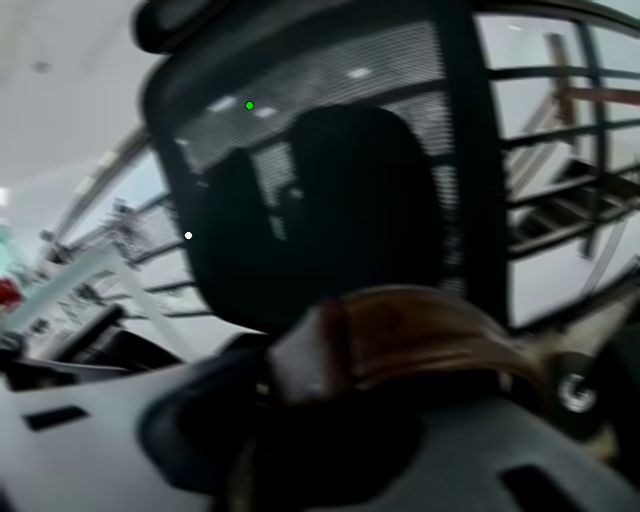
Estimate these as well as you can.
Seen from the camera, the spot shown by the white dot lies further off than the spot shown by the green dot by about 8.9 cm.
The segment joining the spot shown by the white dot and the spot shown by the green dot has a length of 21.8 cm.
